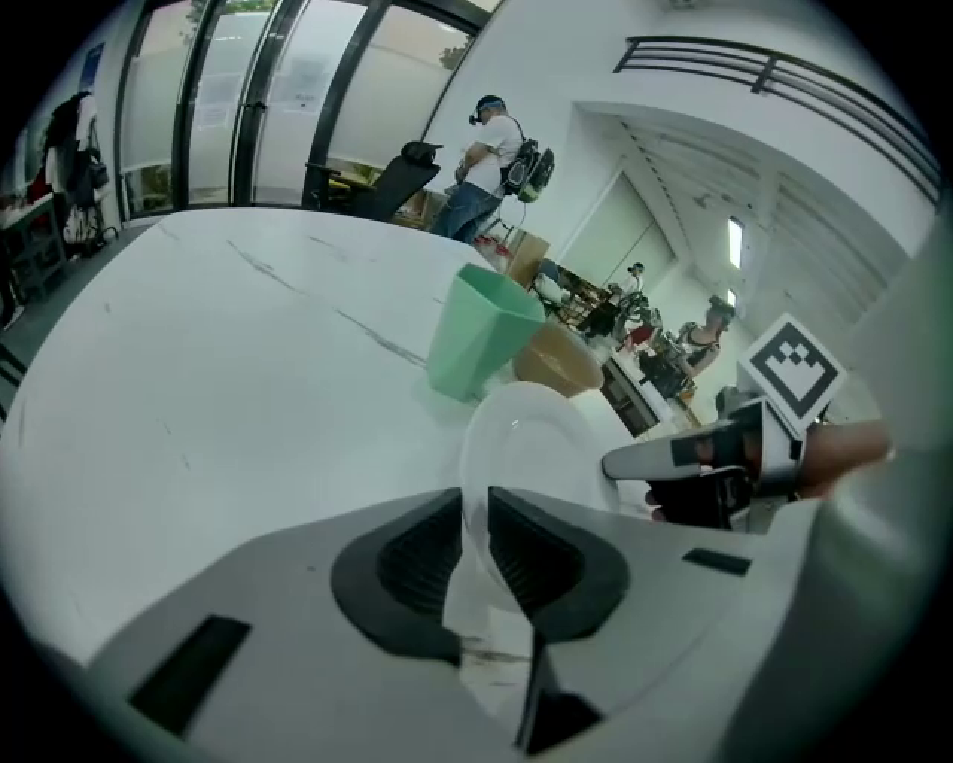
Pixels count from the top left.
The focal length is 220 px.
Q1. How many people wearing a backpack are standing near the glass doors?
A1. There is one person with a backpack standing near the glass doors.

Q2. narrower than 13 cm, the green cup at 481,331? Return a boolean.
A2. True

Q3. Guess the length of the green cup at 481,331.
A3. Approx. 10.6 cm.

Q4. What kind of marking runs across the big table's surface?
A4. The white tabletop has thin grey veins, like marble.

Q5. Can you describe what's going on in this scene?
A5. A gripper with dark jaws is held over a white table with a few pieces of tableware on it, and another hand-held device reaches in from the right. Behind the table is a bright, white-walled room where several people are standing or working, with tall glass doors to the left.

